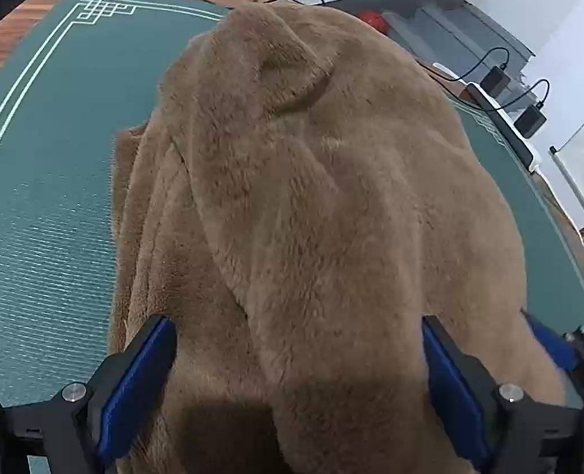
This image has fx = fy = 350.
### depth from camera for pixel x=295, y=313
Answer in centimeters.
8.8

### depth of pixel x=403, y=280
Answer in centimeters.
9.4

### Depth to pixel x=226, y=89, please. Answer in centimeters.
11.6

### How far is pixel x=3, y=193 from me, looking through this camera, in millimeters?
140

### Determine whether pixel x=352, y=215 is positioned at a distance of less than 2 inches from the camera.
No

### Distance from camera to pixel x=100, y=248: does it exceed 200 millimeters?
No

